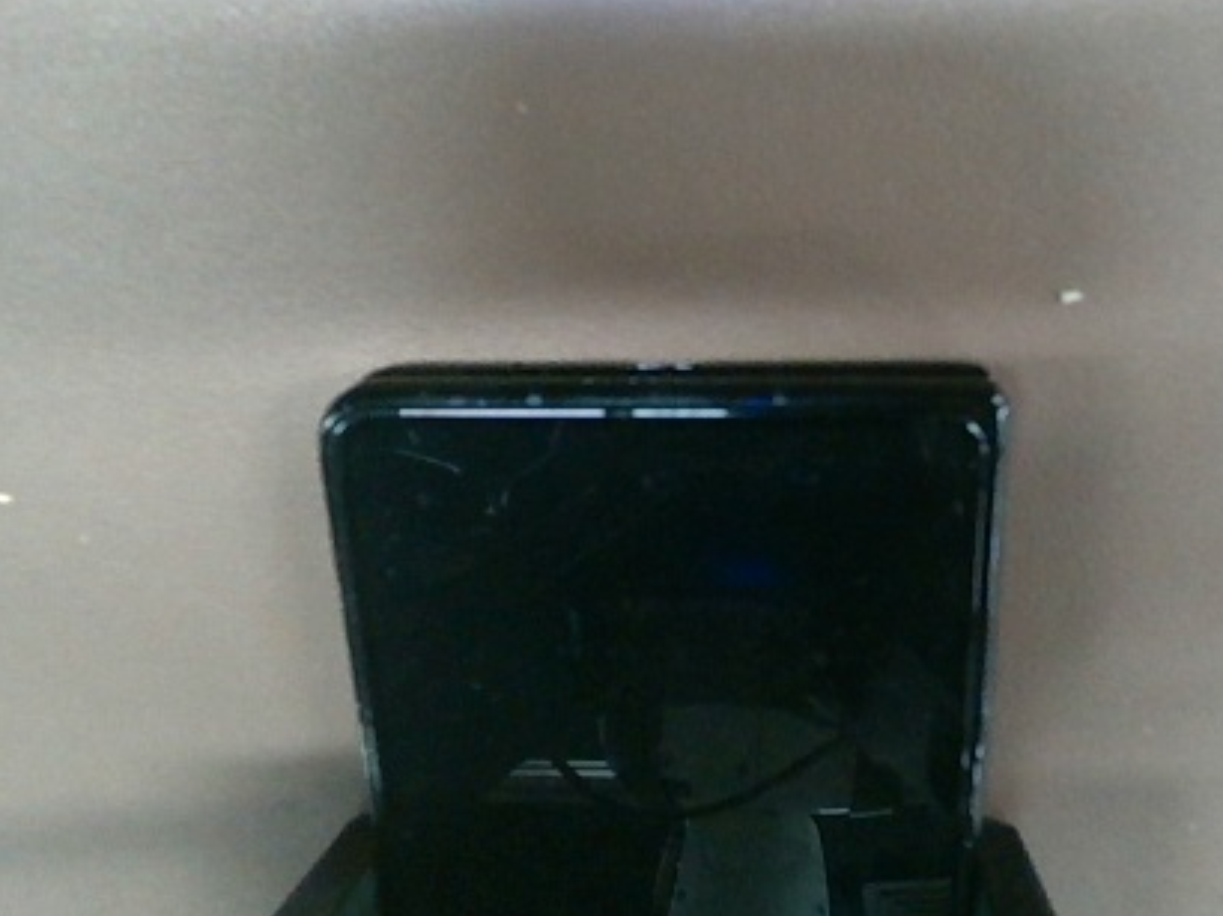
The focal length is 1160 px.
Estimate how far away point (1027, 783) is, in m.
0.145
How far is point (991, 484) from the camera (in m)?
0.121
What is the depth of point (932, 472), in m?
0.120
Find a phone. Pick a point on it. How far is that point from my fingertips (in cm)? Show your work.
Where the fingertips would meet: pixel (692, 869), depth ≈ 16.4 cm
Phone: pixel (672, 616), depth ≈ 12.6 cm
Forward = object depth - fingertip depth = 12.6 - 16.4 = -3.8 cm
Right of the fingertips ≈ 0.0 cm
Down from the fingertips ≈ -4.2 cm
Straight-line distance = √(forward² + right² + down²) = √((-3.8)² + 0.0² + (-4.2)²) = 5.7 cm
